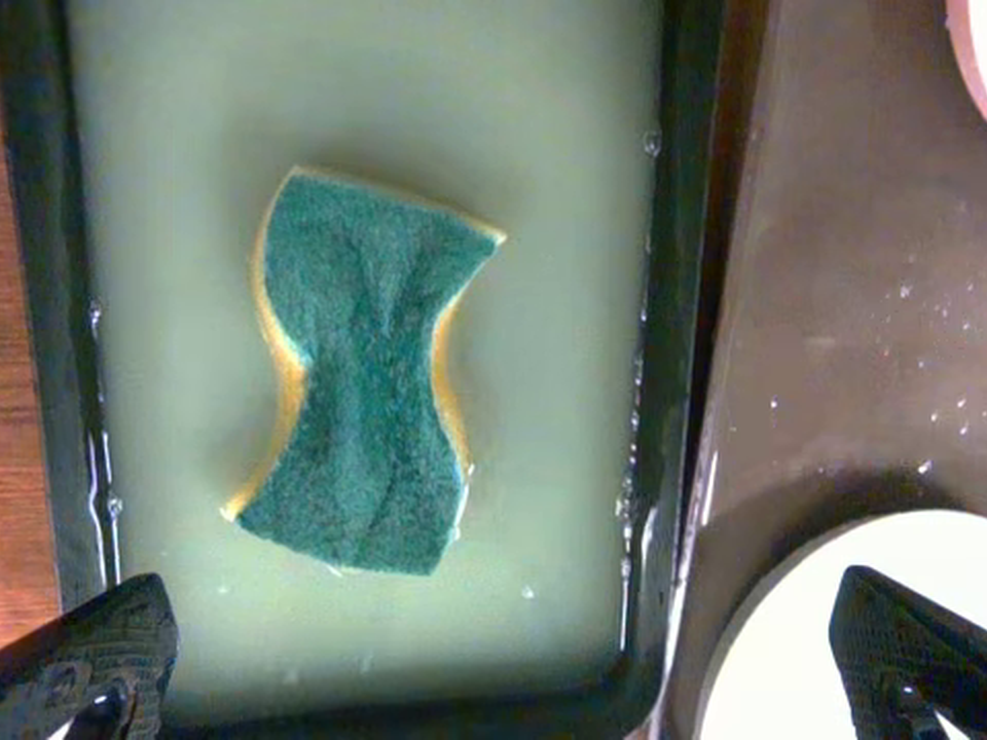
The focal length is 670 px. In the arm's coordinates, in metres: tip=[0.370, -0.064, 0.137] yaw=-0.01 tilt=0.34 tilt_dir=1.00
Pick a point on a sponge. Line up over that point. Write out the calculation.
Sponge: pixel (352, 391)
Where the gripper would land: (433, 413)
Offset right in the picture ≈ -0.024 m
Offset up in the picture ≈ 0.009 m
Picture right, in the arm's axes = (cos(yaw), sin(yaw)) = (cos(-0.01), sin(-0.01)) = (1.000, -0.010)
Picture up, in the arm's axes = (-sin(yaw), cos(yaw)) = (0.010, 1.000)
Move = offset right · picture right + offset up · picture up = -0.024 · (1.000, -0.010) + 0.009 · (0.010, 1.000) = (-0.024, 0.009) m
New position = tip + move = (0.370, -0.064) + (-0.024, 0.009) = (0.346, -0.055) m
Distance to move = √((-0.024)² + 0.009²) = 0.026 m
Lined up to begin with (within 0.02 m)? 0.026 ≥ 0.02, so no
